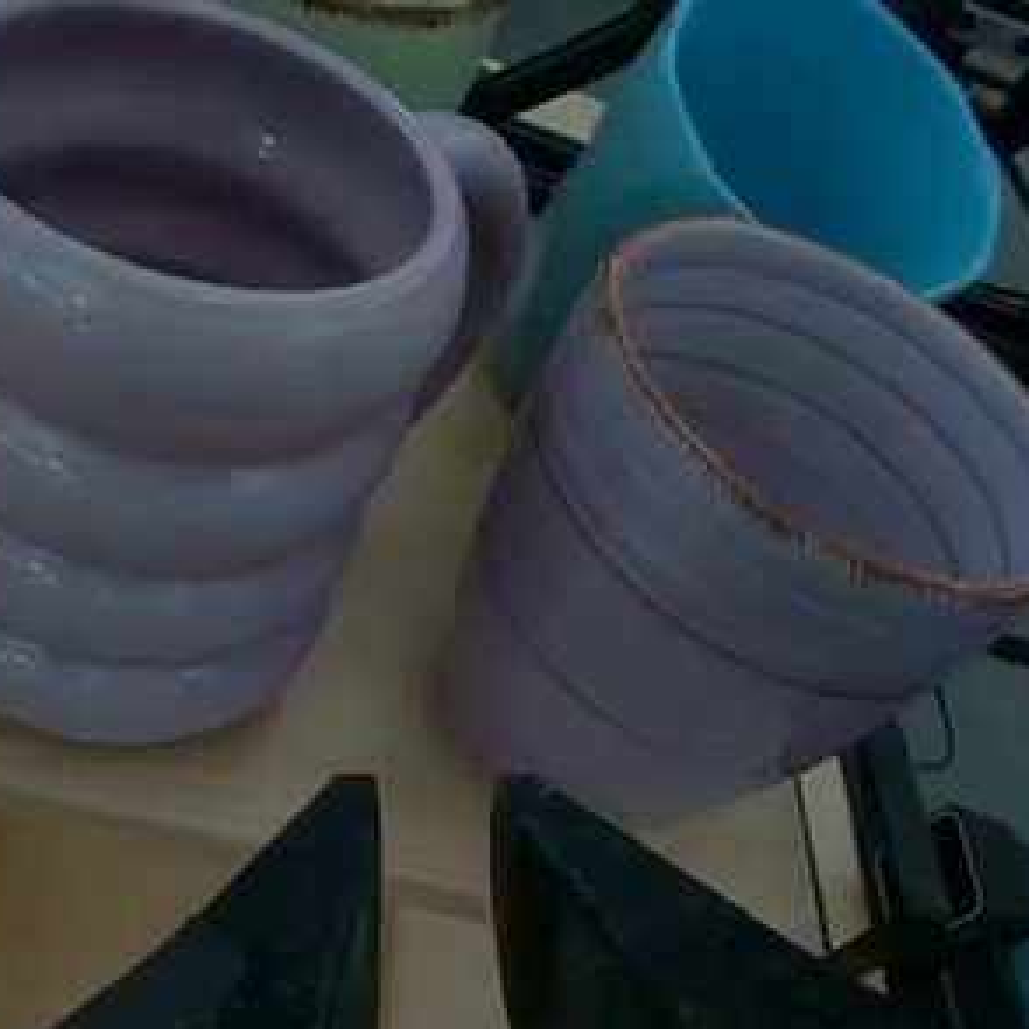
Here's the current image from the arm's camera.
<question>To centre the light blue mug at [789, 124] in the shot, which way should the camera pan, right or left?</question>
<answer>Right.</answer>
<question>If this photo were rotated 180 degrees, would the lavender coffee mug at [736, 400] end up right of centre?</question>
<answer>No.</answer>
